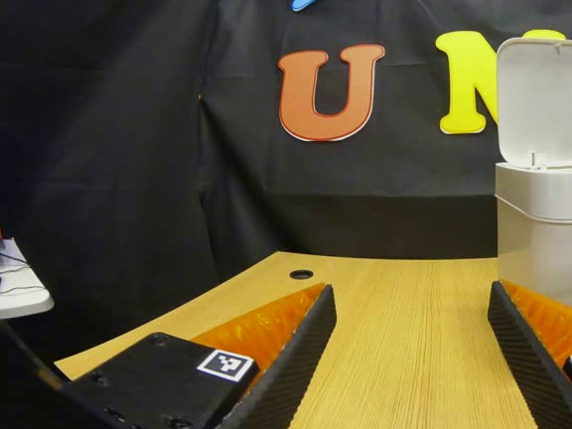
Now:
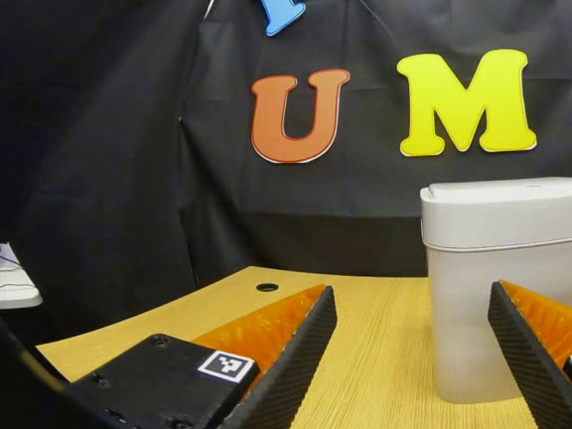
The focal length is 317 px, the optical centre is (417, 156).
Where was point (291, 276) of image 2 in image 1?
[325, 261]
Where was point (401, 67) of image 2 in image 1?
[440, 42]
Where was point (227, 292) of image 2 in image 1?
[257, 281]
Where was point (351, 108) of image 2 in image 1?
[387, 84]
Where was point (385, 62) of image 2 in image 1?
[423, 37]
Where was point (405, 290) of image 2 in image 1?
[448, 272]
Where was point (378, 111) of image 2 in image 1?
[416, 87]
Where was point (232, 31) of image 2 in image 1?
[255, 7]
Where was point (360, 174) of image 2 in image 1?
[399, 152]
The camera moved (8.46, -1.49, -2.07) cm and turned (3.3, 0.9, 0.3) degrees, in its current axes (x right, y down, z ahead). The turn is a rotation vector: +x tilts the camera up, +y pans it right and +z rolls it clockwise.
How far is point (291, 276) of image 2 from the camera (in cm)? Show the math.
Match in image 1: (325, 261)
Lens distortion: too large to triangulate
Estimated depth ≈ 64.8 cm
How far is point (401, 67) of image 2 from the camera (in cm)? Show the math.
Match in image 1: (440, 42)
Lens distortion: too large to triangulate
Estimated depth ≈ 78.1 cm
